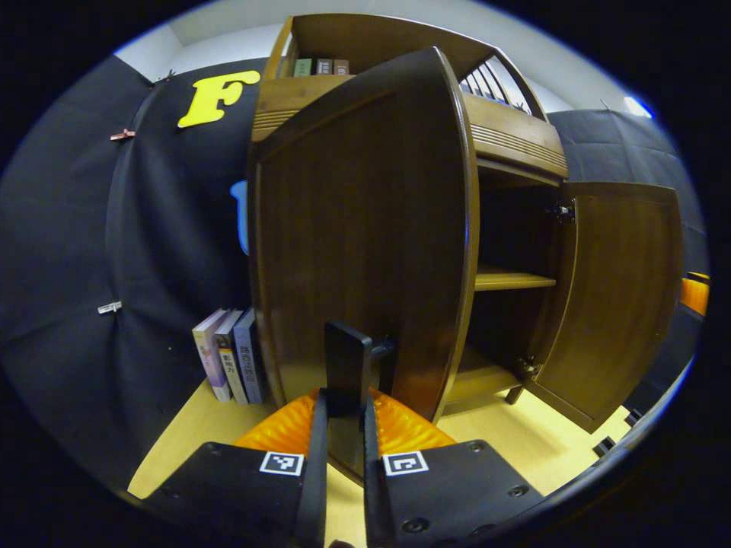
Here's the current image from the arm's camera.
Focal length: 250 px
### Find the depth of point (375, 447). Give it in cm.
6.9 cm

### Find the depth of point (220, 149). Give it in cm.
57.6 cm

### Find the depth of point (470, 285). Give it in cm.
11.0 cm

